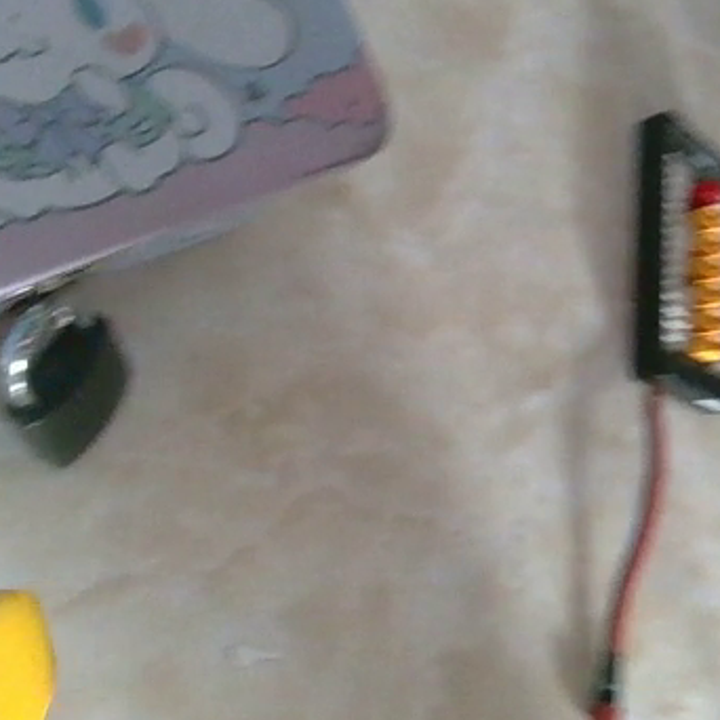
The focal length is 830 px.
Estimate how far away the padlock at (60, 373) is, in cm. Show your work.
Physical span ≈ 3.1 cm
Edges: (28, 439), (89, 317)
Apparent span = √((89 - 28)² + (439 - 317)²) = 136 px
Depth = focal length · physical span / apparent span = 830 · 3.1 / 136 = 18.9 cm
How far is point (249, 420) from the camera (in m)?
0.25
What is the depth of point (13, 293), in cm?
14.7
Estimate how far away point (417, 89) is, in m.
0.33
